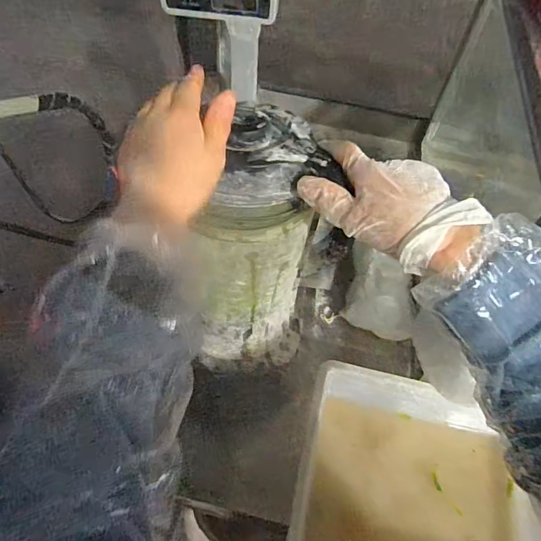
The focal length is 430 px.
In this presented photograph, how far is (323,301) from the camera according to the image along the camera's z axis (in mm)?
863

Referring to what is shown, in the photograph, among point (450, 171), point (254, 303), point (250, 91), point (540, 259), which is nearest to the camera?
point (540, 259)

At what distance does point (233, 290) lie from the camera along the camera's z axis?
0.440m

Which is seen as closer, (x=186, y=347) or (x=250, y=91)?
(x=186, y=347)

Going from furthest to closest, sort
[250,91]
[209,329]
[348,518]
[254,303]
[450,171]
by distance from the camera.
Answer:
[450,171], [250,91], [348,518], [209,329], [254,303]

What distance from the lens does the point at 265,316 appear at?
512 millimetres

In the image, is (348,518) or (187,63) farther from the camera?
(187,63)

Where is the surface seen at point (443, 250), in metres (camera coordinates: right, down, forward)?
(0.114, -0.013, 0.287)

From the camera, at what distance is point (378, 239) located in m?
0.314

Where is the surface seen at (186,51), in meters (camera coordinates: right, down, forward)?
(-0.229, -0.593, 1.205)

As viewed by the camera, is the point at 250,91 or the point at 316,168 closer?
the point at 316,168

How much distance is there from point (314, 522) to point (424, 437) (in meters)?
0.222

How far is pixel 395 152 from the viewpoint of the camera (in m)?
1.192

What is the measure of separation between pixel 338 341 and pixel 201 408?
280mm

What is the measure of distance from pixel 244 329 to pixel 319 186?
23.2cm

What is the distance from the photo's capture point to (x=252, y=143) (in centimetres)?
36.6

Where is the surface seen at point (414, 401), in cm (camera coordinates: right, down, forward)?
(22.9, 20.8, 68.0)

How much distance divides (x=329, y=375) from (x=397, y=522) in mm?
229

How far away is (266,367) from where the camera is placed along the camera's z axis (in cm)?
57.7

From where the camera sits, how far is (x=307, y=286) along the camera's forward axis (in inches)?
33.60

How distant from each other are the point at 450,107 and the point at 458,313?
926 millimetres

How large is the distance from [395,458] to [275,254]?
1.504 feet

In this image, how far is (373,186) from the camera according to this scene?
31.3 centimetres
